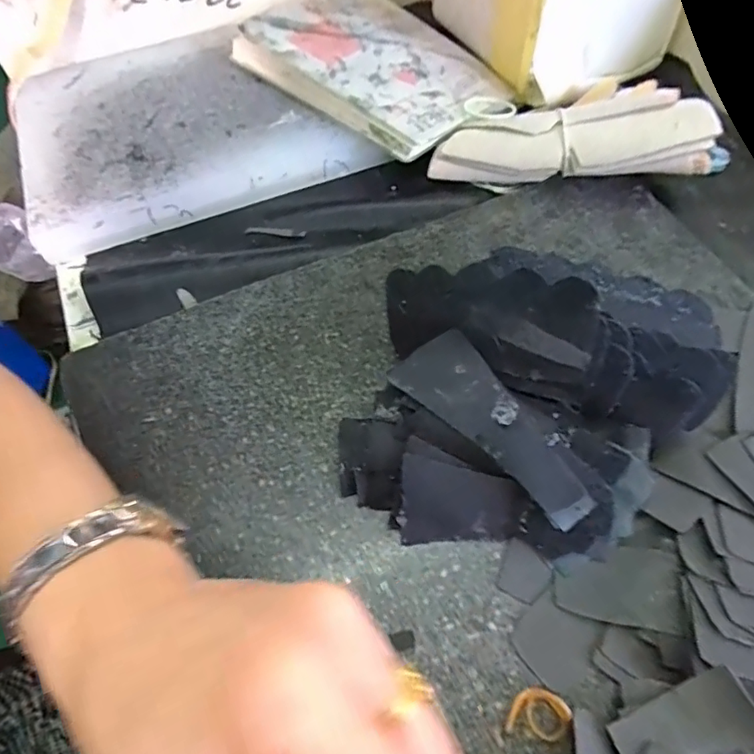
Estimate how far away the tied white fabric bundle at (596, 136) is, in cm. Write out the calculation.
Edge pixels: (433, 153), (723, 129)
Physical size ≈ 19.9 cm
Apparent size = √((723 - 433)² + (153 - 129)²) = 291 px
Focal length ≈ 530 px
Depth = focal length · physical size / apparent size = 530 · 19.9 / 291 = 36.2 cm
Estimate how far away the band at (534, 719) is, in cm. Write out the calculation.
Edge pixels: (506, 714), (571, 728)
Physical size ≈ 2.7 cm
Apparent size = √((571 - 506)² + (728 - 714)²) = 66 px
Depth = focal length · physical size / apparent size = 530 · 2.7 / 66 = 21.7 cm
